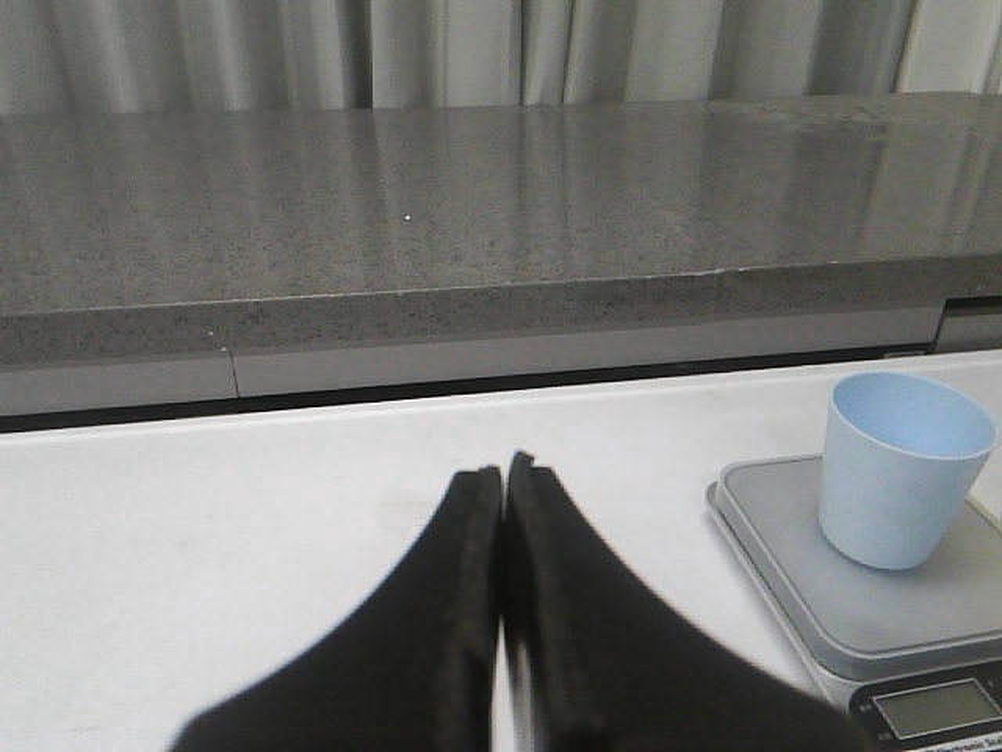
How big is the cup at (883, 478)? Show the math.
Real span ≈ 10.1 cm
Edge pixels: (845, 555), (932, 381)
Span in pixels = √((932 - 845)² + (555 - 381)²) = 195 px
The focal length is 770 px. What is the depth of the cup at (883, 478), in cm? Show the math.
Distance from the camera = focal length · real span / span in pixels = 770 · 10.1 / 195 = 39.9 cm
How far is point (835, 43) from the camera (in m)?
1.187
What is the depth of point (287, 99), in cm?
110.3
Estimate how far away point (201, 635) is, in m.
0.408
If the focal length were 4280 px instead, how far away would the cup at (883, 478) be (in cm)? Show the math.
Distance from the camera = focal length · real span / span in pixels = 4280 · 10.1 / 195 = 221.7 cm
